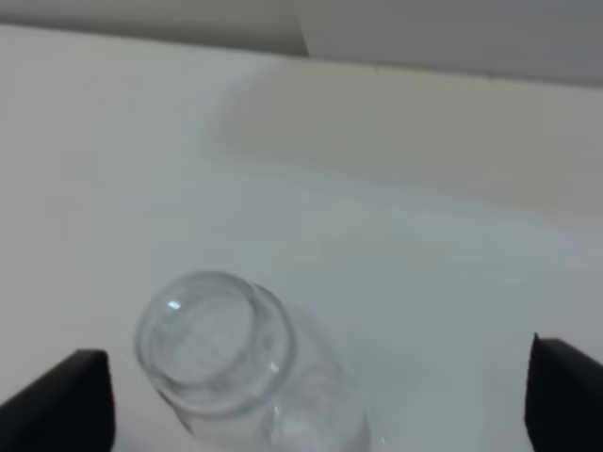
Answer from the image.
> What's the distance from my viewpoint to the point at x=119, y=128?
45.9 cm
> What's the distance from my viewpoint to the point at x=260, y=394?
32.1 cm
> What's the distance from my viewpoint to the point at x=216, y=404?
32.1 cm
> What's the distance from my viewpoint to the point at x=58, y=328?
38.0 cm
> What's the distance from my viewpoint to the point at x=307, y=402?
31.4 cm
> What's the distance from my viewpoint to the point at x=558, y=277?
31.3 cm
